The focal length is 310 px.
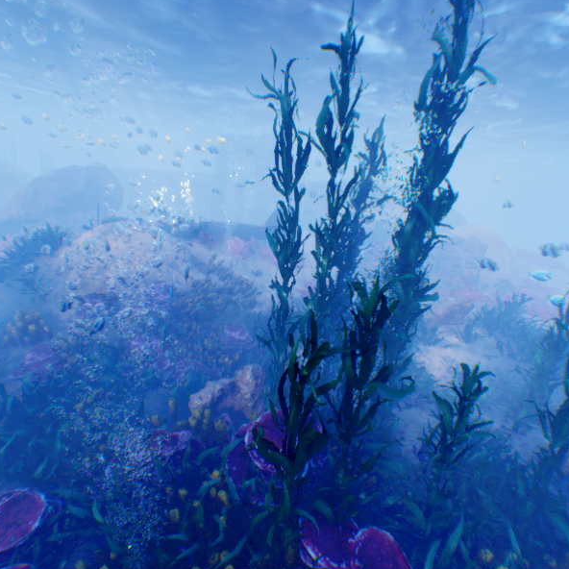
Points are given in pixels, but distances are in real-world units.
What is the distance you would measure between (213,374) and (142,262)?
5.53 m

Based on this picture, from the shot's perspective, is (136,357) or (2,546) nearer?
(2,546)

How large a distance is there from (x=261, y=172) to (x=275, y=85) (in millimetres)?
14043

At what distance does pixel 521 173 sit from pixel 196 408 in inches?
3719

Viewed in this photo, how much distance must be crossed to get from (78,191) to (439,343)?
83.0ft

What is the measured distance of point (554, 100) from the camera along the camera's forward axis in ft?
68.7

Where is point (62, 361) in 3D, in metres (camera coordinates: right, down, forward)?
(-6.66, 2.33, 9.11)

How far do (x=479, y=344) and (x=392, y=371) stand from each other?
7.04 m

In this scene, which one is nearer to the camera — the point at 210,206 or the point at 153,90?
the point at 153,90

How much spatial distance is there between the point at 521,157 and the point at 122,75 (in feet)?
180

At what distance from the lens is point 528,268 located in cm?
2725

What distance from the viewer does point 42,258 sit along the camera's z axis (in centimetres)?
1242

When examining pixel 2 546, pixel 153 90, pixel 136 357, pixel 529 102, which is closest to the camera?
pixel 2 546

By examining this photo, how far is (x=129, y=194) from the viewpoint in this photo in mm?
37075

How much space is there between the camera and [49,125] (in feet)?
210

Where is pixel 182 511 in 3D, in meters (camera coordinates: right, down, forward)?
(-1.62, 3.58, 4.78)

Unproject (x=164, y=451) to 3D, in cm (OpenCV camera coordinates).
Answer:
(-211, 294, 536)

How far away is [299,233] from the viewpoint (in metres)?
5.92

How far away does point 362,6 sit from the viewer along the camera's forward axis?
12074 mm

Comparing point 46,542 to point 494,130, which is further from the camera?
point 494,130

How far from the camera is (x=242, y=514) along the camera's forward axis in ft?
15.2

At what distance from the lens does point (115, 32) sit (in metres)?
16.3

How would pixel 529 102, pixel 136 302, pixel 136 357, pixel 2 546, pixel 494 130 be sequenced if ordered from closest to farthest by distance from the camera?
pixel 2 546 < pixel 136 357 < pixel 136 302 < pixel 529 102 < pixel 494 130
